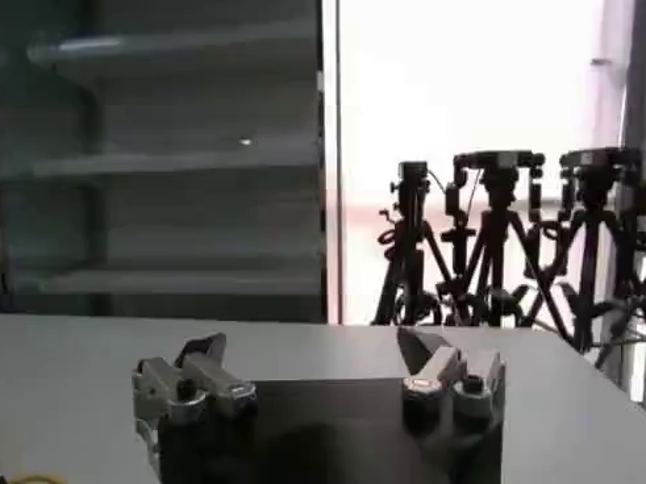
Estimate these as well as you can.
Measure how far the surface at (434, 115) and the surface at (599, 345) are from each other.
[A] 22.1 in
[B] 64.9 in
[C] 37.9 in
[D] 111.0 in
[C] 37.9 in
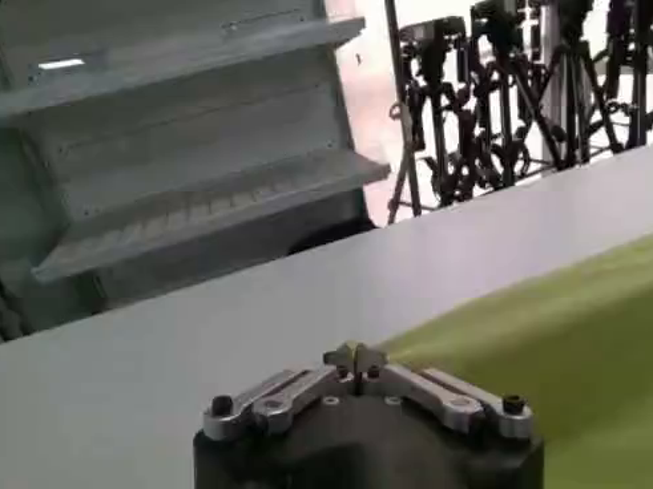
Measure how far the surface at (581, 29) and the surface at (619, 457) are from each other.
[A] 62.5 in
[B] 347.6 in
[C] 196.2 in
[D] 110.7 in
[A] 62.5 in
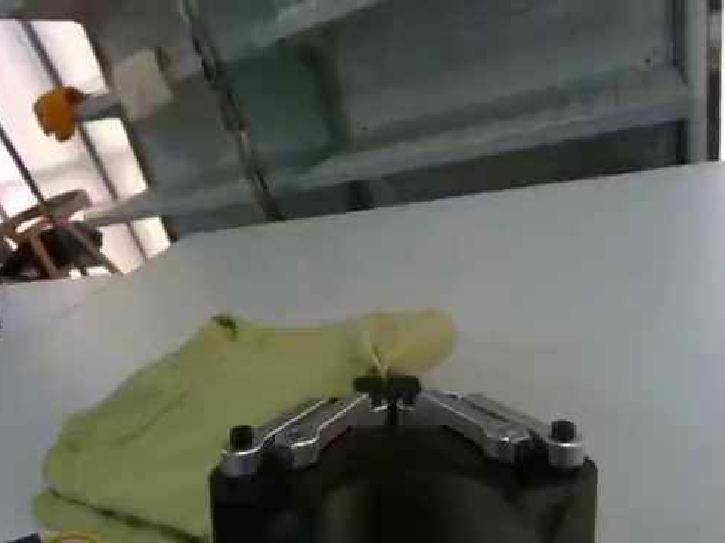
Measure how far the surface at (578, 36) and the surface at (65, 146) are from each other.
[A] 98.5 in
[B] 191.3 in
[A] 98.5 in
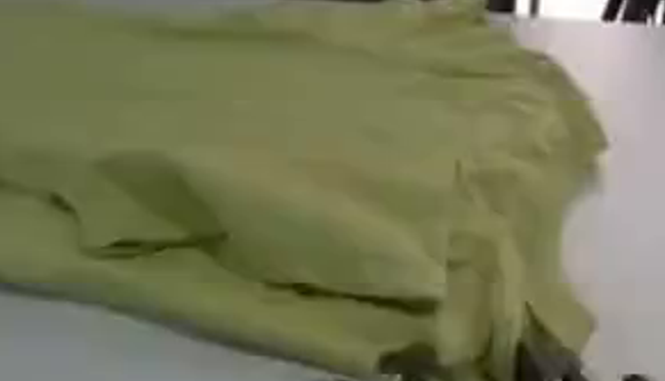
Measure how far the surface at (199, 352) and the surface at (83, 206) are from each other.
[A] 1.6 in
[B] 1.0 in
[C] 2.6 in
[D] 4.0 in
[D] 4.0 in
